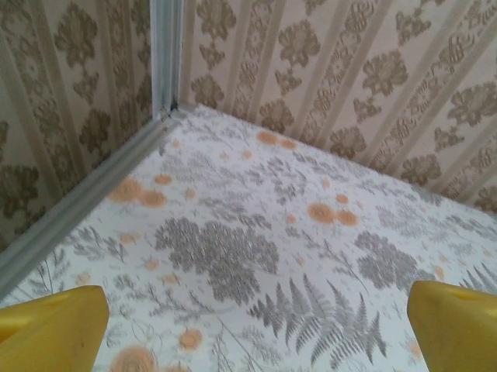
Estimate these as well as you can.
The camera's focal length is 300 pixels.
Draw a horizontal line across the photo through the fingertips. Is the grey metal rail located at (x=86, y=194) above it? Yes.
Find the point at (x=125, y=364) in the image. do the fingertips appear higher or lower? In the image, the fingertips appear higher than the point at (x=125, y=364).
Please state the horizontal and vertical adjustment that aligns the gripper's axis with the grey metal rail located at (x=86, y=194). Move the gripper 221 mm to the left and 112 mm down.
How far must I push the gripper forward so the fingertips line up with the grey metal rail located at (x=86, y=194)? Close to 283 mm.
